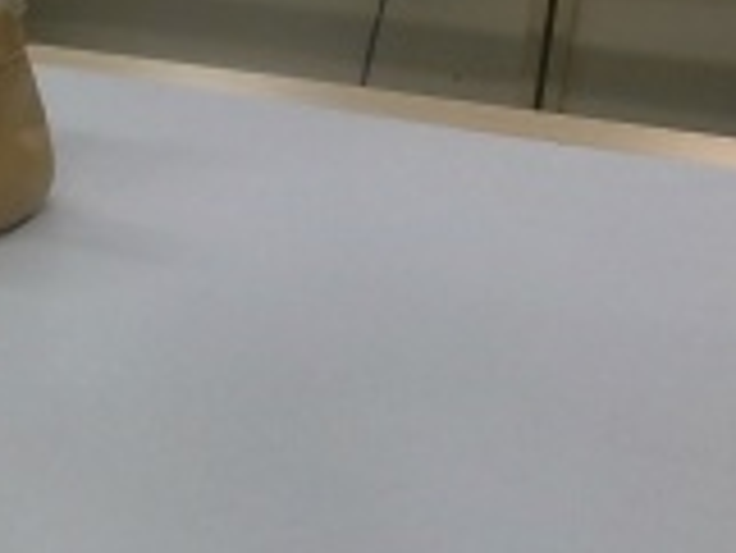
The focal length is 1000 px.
From the camera, pixel (75,57) is more distant than pixel (390,463) by 36.3cm.
The distance of pixel (555,11) from pixel (336,313) is about 129.7cm.
From the lens, pixel (555,11) is about 151.1cm away.
From the viewpoint, pixel (336,313) is farther than pixel (500,445) by approximately 5.0cm.
